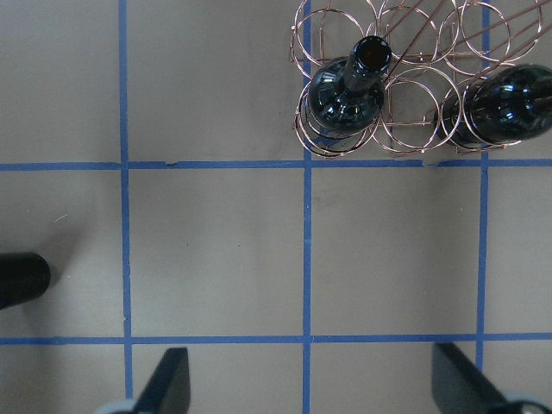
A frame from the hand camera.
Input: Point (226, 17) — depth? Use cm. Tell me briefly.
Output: 52.3 cm or so.
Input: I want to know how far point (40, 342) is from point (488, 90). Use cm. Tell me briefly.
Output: Close to 63.3 cm.
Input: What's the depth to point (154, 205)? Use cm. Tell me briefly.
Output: Depth: 53.6 cm.
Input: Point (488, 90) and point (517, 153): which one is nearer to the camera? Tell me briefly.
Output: point (488, 90)
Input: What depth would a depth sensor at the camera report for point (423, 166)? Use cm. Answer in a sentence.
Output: It's roughly 53.5 cm from the lens.
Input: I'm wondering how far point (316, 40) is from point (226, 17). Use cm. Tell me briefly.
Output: About 12.3 cm apart.
